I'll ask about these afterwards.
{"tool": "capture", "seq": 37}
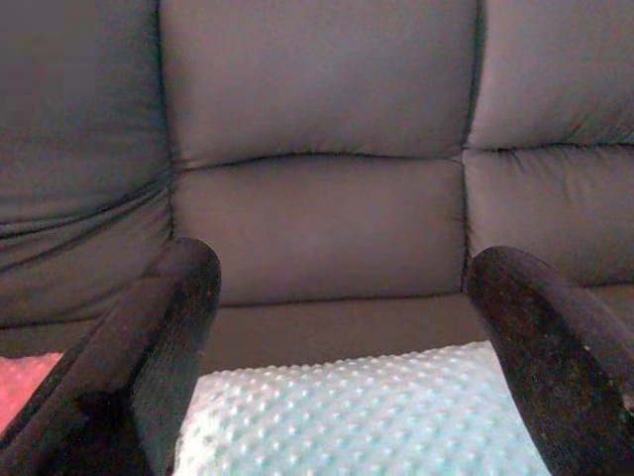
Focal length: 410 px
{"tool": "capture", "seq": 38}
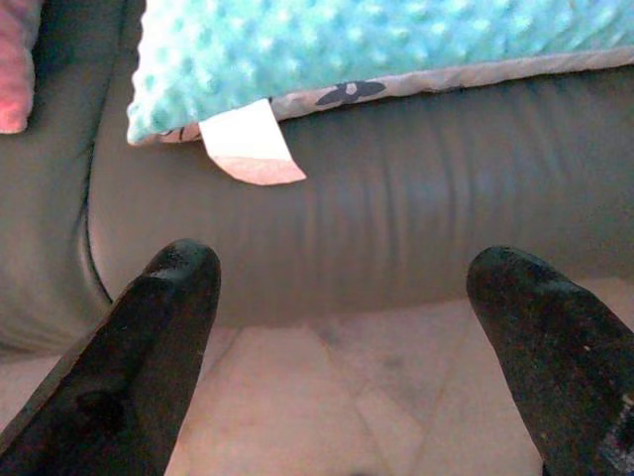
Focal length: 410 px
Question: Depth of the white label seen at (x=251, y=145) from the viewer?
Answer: 237 mm

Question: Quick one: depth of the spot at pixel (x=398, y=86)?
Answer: 264 mm

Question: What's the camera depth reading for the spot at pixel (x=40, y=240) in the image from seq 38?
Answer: 271 mm

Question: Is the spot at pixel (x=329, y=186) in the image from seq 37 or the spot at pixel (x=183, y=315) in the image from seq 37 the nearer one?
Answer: the spot at pixel (x=183, y=315) in the image from seq 37

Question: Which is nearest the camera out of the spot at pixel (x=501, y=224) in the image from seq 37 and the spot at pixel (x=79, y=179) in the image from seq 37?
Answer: the spot at pixel (x=79, y=179) in the image from seq 37

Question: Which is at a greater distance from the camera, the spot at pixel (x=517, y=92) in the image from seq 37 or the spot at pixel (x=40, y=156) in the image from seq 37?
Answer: the spot at pixel (x=517, y=92) in the image from seq 37

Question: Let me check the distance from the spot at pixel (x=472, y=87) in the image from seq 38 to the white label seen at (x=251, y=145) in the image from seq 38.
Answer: 164 mm

